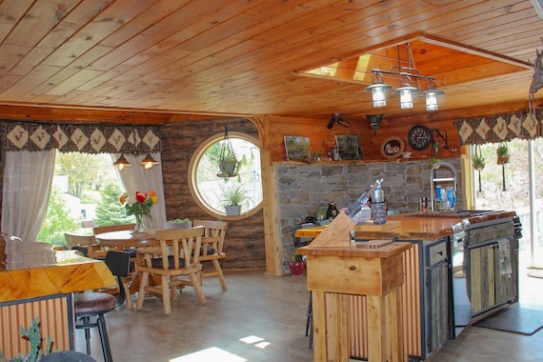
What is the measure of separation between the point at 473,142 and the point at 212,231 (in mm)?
3783

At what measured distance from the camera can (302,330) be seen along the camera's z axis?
442cm

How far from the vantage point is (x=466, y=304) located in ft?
13.5

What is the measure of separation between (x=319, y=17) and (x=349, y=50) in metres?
0.80

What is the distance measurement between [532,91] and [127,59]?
254 centimetres

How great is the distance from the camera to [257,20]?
2878 millimetres

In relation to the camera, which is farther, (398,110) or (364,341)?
(398,110)

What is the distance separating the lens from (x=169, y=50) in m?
3.42

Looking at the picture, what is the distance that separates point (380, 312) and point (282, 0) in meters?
1.80

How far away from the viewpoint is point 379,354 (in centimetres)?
300

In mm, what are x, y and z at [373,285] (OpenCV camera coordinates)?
(581, 592, 2942)

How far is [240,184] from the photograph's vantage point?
789 centimetres

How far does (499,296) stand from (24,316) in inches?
160

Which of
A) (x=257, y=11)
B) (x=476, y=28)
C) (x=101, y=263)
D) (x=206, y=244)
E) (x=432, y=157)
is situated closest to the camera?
(x=101, y=263)

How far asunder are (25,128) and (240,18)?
4941 mm

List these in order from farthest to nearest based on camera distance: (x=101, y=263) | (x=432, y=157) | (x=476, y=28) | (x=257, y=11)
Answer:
(x=432, y=157) > (x=476, y=28) > (x=257, y=11) > (x=101, y=263)

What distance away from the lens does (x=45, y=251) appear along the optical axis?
2.47 meters

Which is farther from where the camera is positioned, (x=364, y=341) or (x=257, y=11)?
(x=364, y=341)

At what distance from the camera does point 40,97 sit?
4.88 metres

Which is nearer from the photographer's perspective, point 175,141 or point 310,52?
point 310,52

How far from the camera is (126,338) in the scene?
14.4 feet

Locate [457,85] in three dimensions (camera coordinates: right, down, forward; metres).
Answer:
(1.88, -0.97, 5.27)

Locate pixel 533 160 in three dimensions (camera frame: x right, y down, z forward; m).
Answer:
(3.47, -0.27, 6.89)
